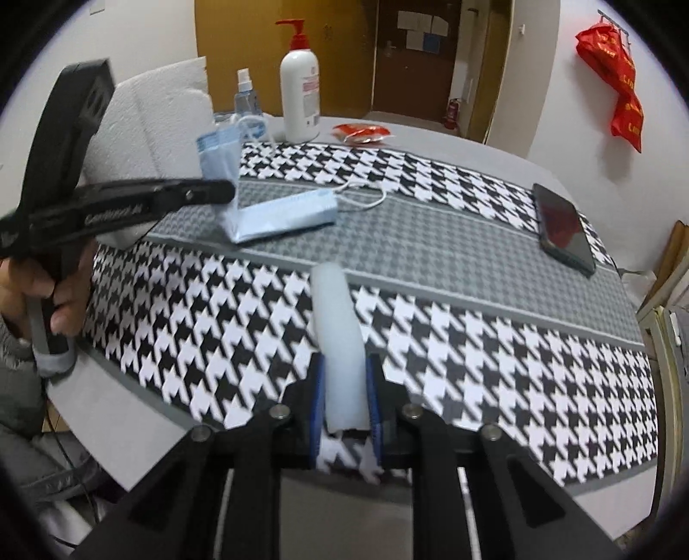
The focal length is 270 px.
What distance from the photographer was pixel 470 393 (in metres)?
0.131

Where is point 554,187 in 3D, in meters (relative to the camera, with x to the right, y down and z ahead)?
(0.364, -0.183, 0.322)

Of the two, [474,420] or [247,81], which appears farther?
[247,81]

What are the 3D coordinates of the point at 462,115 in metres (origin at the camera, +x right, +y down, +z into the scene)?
(1.407, -2.132, 2.413)

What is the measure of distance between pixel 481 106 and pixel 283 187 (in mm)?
2705

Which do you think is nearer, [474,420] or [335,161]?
[474,420]

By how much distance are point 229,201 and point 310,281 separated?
8.8cm

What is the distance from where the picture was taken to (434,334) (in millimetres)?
155

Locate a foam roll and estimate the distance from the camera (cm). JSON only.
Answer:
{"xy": [338, 344], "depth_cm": 12.5}

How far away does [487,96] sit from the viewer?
1.715m

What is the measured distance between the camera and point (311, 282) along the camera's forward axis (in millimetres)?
169

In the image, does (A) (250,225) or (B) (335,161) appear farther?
(B) (335,161)

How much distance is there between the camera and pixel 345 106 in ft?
6.793

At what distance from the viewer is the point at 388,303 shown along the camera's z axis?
168 millimetres

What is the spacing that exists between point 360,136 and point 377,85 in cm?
365.3

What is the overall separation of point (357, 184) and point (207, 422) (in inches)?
9.83

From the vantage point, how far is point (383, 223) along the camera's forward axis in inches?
8.62

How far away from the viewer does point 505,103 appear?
1125 mm
